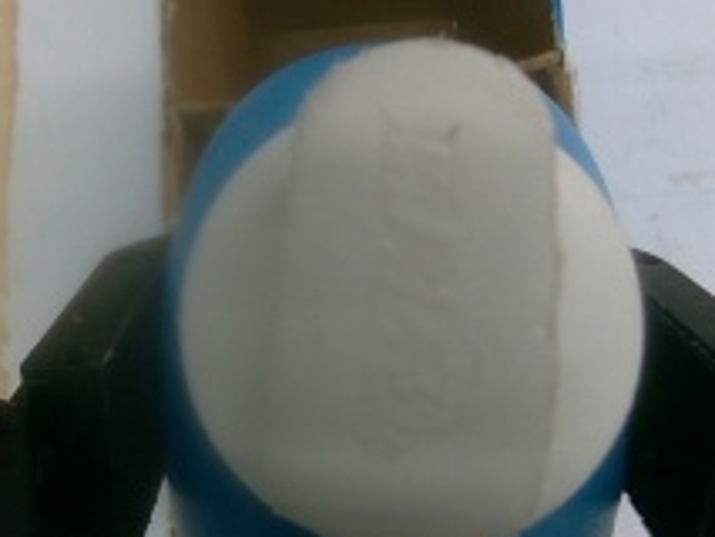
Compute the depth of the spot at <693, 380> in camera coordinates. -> About 8.3 cm from the camera.
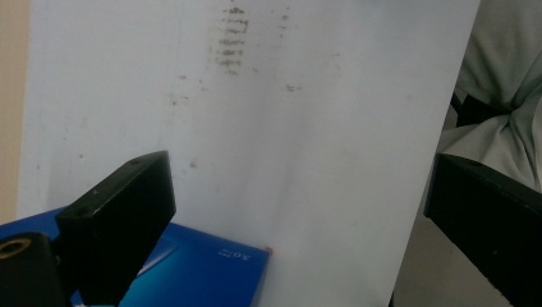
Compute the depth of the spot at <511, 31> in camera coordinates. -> About 37.1 cm from the camera.
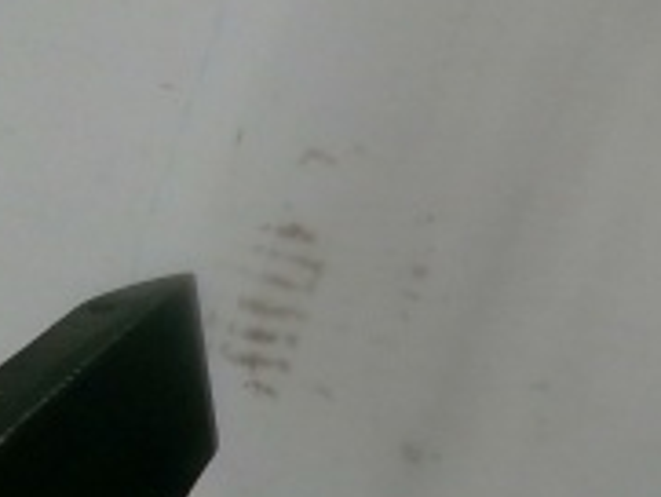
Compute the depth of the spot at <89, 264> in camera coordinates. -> About 35.8 cm from the camera.
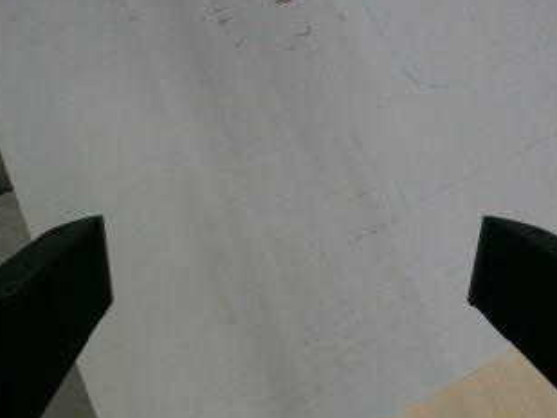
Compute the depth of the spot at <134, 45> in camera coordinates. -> About 28.3 cm from the camera.
